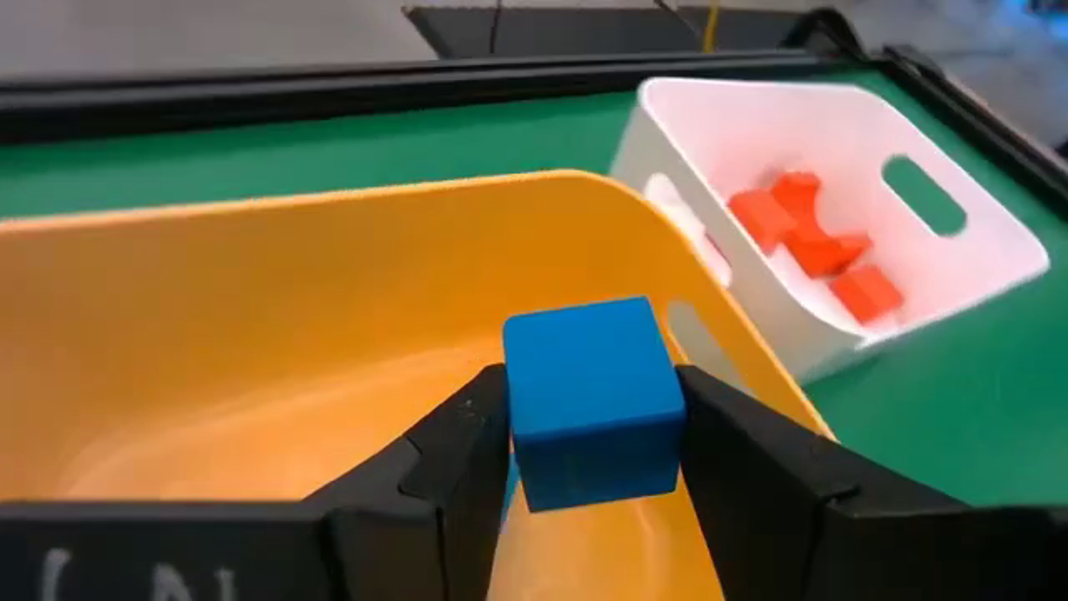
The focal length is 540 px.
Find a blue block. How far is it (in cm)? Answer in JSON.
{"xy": [594, 393], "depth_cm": 9.3}
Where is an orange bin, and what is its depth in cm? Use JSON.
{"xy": [242, 334], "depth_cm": 16.1}
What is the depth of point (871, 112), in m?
0.317
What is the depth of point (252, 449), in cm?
17.0
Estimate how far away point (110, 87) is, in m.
0.229
